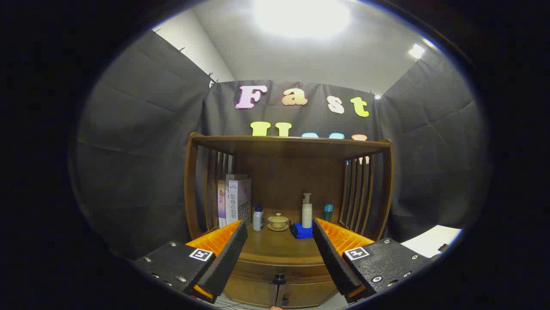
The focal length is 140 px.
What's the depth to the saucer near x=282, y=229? roughly 0.51 meters
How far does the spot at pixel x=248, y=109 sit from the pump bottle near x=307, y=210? roughly 1.07 meters
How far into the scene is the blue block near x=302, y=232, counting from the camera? roughly 0.46 meters
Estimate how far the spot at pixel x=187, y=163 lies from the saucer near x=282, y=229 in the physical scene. roughly 0.44 meters
